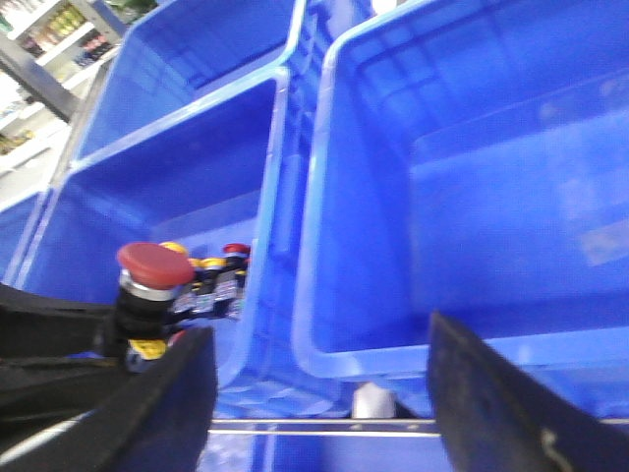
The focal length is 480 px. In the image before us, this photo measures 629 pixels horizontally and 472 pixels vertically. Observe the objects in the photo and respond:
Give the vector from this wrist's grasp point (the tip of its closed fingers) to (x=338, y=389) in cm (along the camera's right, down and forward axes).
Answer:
(2.1, 11.4, 31.4)

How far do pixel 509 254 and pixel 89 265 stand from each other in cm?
57.6

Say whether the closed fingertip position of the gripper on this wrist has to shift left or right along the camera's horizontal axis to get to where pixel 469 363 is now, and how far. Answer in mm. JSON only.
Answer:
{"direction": "right", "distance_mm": 27}

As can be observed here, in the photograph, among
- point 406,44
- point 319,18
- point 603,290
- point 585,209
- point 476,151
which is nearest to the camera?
point 603,290

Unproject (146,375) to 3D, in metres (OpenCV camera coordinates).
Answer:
(-0.030, 0.028, 0.089)

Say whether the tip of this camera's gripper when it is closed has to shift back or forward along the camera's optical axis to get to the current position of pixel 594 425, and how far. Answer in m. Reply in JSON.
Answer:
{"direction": "back", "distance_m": 0.046}

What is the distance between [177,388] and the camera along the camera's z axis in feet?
0.296

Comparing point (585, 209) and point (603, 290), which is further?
point (585, 209)

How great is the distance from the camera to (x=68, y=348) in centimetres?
26.2

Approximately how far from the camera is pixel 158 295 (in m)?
0.239

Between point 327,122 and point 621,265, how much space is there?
0.262 metres

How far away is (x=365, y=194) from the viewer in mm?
437

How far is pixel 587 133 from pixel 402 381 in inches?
12.11

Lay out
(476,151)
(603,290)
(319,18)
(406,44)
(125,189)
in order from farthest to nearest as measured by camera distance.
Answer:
(125,189) → (319,18) → (476,151) → (406,44) → (603,290)

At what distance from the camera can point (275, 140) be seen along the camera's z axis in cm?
44.6

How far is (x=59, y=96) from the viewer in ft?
4.270

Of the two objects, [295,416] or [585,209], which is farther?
[295,416]

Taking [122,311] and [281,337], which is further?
[281,337]

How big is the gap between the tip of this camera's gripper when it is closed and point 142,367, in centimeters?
15.5

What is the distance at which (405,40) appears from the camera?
451 mm

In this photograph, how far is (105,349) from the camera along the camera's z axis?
246mm

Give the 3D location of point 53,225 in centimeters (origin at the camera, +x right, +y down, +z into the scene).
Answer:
(-36.3, 0.1, 68.6)

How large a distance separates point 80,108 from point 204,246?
2.305 ft

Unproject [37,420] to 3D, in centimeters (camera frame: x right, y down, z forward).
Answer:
(-12.2, 8.7, 21.8)

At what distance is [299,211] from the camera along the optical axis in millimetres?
429

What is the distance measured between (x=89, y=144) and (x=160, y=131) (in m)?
0.223

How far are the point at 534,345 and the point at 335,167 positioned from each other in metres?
0.216
